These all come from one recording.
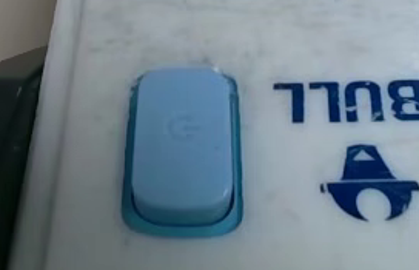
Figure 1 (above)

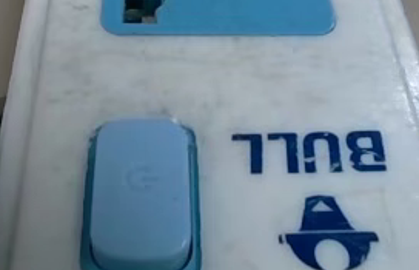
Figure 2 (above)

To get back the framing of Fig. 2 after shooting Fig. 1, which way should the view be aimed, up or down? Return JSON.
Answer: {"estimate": "up"}
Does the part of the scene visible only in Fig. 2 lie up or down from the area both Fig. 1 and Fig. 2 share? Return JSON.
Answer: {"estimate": "up"}
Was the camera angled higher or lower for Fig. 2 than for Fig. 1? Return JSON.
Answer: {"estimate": "higher"}
